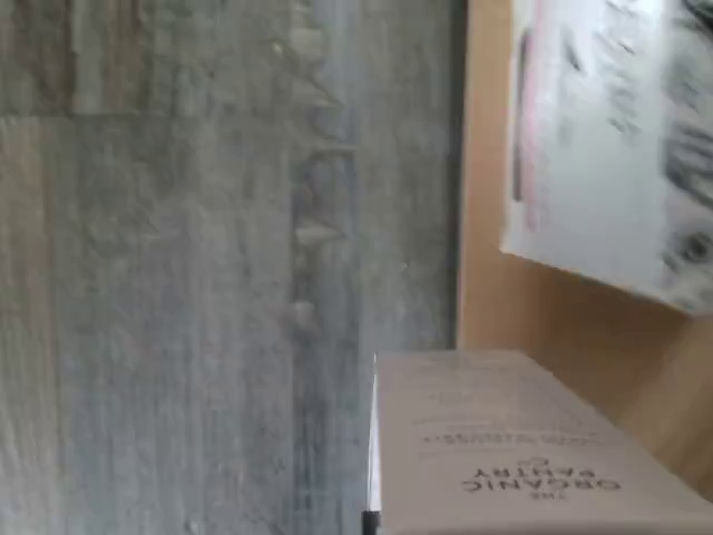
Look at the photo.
Input: Estimate the camera's range to pixel x=623, y=71. (in mm) A rough figure will do.
Output: 170mm
Input: Estimate the distance between the camera and pixel x=555, y=191. (in mm) A rough figure will do.
Output: 233mm
Input: Camera distance of pixel x=338, y=459? (in mm) A rough figure will do.
Output: 418mm
Input: Is pixel x=438, y=177 less than 300mm from the camera? Write 1 for yes and 0 for no.
Output: 0
Input: I want to know how far pixel x=555, y=191 is from pixel x=451, y=239. (in mm) A rough figure will do.
Output: 171mm
Input: What's the depth to pixel x=144, y=490? (in mm) A rough figure will do.
Output: 418mm
